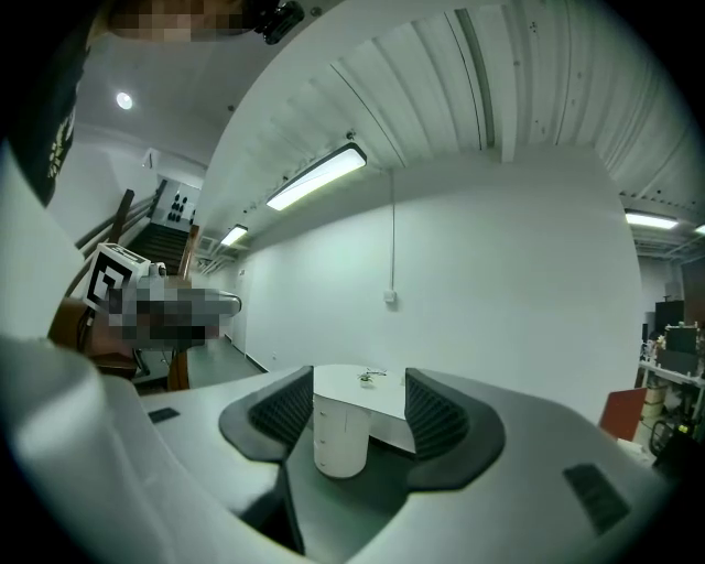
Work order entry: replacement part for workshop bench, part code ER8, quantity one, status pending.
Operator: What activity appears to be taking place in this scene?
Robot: Operating or testing a gripper indoors
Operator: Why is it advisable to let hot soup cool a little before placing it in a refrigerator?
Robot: Hot soup can warm the refrigerator's interior and raise the temperature of the other food stored there.
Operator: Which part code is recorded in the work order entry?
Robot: The recorded part code is ER8.
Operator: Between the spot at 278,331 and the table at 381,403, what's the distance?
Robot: Best guess: 1.95 m.
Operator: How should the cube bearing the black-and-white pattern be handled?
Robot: It should be held without covering or scratching the printed pattern, so that the pattern remains readable.
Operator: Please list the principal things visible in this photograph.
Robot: The photograph shows black gripper fingers, a white table, ceiling lights, a staircase, a cube with a black-and-white marker, and a cluttered work area.
